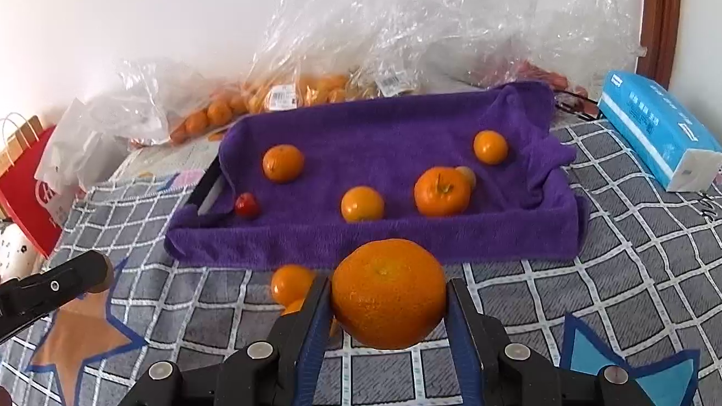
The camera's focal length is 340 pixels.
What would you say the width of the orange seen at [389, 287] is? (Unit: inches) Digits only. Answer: 1.5
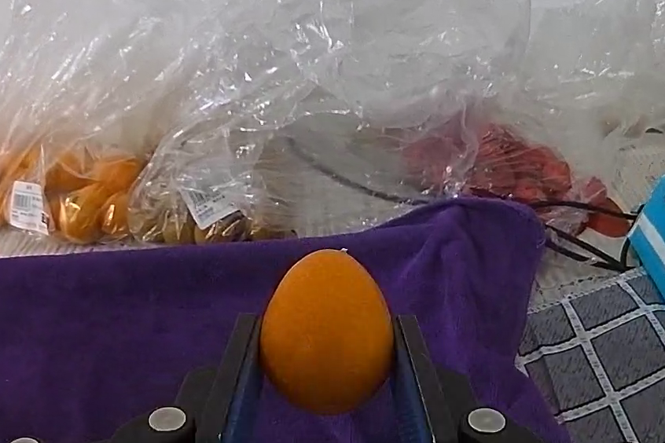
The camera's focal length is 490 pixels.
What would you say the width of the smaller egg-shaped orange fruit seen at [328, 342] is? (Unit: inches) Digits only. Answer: 1.2
